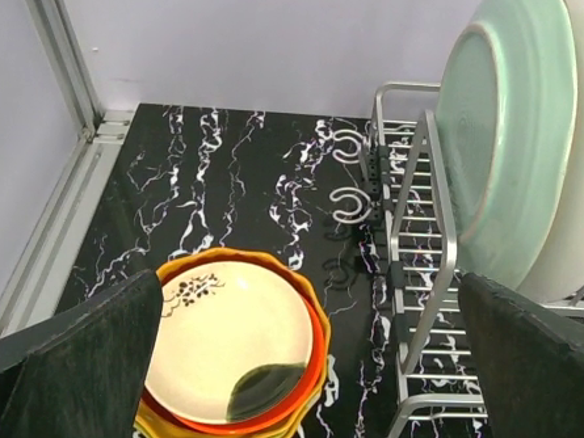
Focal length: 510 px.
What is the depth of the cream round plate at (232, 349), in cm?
46.6
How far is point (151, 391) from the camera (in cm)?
40.7
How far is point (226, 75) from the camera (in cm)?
70.5
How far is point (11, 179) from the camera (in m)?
0.583
